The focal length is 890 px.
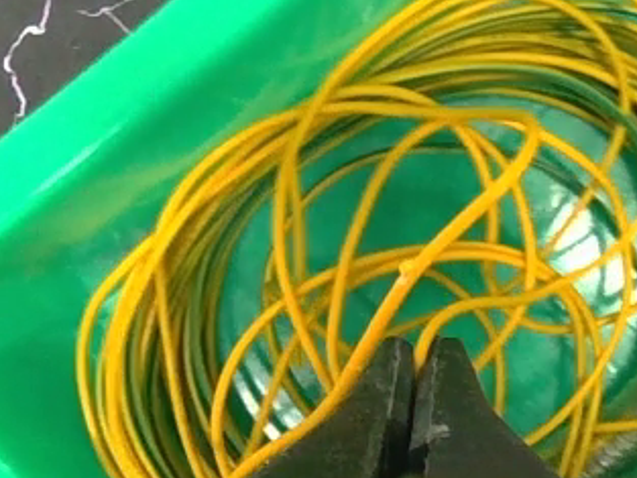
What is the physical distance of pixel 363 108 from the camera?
0.553 feet

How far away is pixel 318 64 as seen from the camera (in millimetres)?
157

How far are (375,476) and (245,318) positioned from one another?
11.4cm

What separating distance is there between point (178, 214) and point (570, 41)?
0.08 meters

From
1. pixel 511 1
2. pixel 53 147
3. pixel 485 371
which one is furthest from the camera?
pixel 485 371

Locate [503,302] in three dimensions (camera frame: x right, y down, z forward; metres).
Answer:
(0.037, 0.013, 0.174)

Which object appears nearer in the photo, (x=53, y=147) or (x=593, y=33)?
(x=53, y=147)

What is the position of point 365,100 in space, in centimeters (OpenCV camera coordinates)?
(0.9, -2.6, 16.9)

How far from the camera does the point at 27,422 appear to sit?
17.3 centimetres

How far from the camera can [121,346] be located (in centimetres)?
17.2

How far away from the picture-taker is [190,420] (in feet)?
0.61

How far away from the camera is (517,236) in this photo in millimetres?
185

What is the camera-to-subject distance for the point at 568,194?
0.598 ft

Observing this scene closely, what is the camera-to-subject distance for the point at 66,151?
0.13 meters

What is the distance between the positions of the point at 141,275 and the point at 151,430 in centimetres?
3.2

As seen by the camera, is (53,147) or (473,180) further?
(473,180)

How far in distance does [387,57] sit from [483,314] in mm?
57

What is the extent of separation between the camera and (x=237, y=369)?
0.20m

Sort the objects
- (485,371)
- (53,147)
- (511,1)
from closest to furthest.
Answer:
(53,147) < (511,1) < (485,371)

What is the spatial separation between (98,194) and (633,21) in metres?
0.10

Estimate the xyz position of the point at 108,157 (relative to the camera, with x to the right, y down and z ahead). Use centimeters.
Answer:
(-3.0, -1.2, 13.6)
